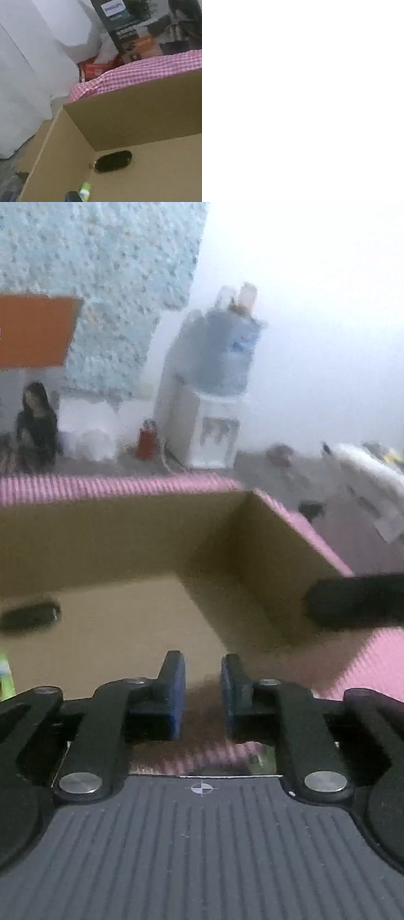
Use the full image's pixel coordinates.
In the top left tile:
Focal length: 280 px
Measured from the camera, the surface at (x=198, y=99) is 36.8 cm away.
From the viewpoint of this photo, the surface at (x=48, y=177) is 35.5 cm away.
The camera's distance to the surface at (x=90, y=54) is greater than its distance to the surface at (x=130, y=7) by 58.6 cm.
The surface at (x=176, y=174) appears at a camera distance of 36.8 cm.
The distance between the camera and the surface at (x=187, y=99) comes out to 37.3 cm.
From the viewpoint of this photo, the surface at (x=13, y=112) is 140.8 cm away.
